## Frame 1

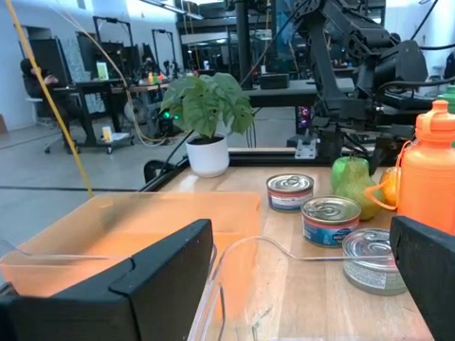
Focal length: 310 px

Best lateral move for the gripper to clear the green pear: left.
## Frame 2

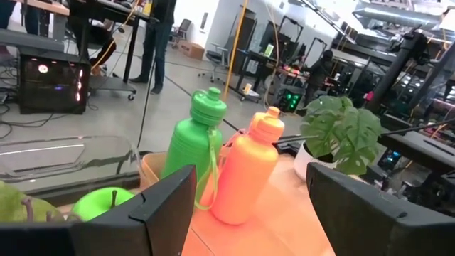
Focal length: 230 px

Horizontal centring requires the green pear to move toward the right.
